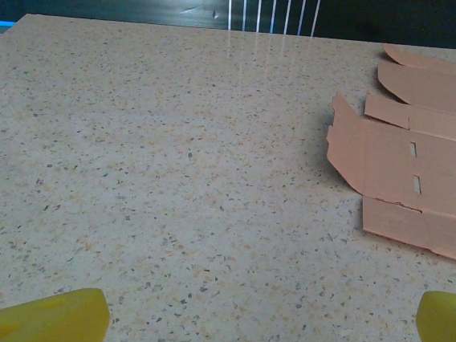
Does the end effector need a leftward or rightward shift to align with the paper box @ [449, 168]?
right
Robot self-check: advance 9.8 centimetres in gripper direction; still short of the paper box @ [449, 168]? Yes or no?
yes
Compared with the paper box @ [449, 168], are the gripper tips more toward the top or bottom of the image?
bottom
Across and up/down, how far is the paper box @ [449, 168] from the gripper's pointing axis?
15.9 centimetres to the right, 2.9 centimetres down
